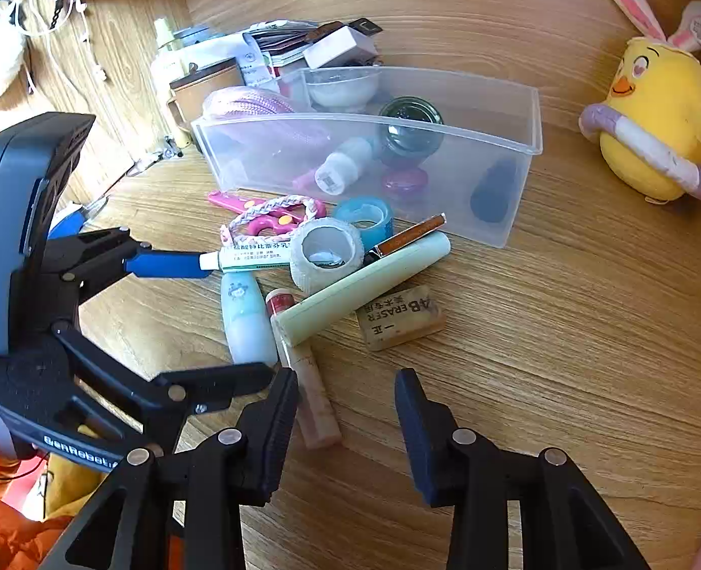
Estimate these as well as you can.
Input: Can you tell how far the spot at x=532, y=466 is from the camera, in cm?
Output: around 6.1 centimeters
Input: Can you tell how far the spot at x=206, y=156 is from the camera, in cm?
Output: around 24.1 centimeters
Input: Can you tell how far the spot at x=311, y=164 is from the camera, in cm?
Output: around 20.5 centimeters
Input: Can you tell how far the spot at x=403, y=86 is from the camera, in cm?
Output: around 26.5 centimeters
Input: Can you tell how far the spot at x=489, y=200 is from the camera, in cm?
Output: around 15.8 centimeters
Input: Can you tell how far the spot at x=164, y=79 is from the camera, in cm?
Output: around 31.1 centimeters
